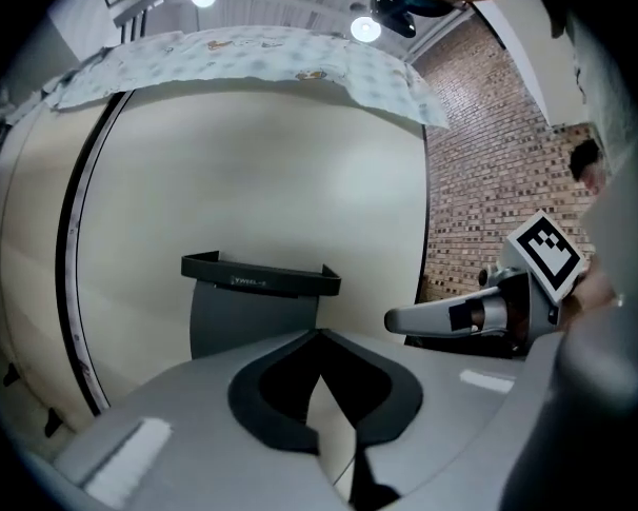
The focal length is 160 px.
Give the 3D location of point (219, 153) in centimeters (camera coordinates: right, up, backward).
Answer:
(-18.1, 18.7, -23.1)

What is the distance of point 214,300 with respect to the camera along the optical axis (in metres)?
0.139

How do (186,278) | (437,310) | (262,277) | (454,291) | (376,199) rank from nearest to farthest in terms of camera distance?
(437,310) < (262,277) < (186,278) < (376,199) < (454,291)

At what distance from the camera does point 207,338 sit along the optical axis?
0.428 ft

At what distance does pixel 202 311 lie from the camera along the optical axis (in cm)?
13.4

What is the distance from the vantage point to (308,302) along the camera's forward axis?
0.160 meters

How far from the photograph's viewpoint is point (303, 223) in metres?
0.262

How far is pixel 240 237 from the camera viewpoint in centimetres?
24.2

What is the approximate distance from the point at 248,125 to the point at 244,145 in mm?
49

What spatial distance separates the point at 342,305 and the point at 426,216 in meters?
0.273

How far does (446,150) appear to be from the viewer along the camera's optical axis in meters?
1.571

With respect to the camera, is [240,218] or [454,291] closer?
[240,218]

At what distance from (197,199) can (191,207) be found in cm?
1.7

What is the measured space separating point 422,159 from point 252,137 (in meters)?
0.386

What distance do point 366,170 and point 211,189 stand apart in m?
0.291

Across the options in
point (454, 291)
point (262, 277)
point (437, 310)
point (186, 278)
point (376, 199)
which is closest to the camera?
point (437, 310)

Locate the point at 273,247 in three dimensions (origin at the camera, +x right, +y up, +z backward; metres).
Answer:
(-0.075, 0.014, -0.252)

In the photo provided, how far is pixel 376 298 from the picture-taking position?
29.2cm

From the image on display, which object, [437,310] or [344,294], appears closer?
[437,310]

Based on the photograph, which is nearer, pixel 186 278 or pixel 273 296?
pixel 273 296

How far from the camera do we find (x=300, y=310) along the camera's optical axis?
0.156 m

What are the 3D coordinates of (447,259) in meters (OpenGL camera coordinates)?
(1.481, -0.050, -1.540)

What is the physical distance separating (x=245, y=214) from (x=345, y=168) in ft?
0.656
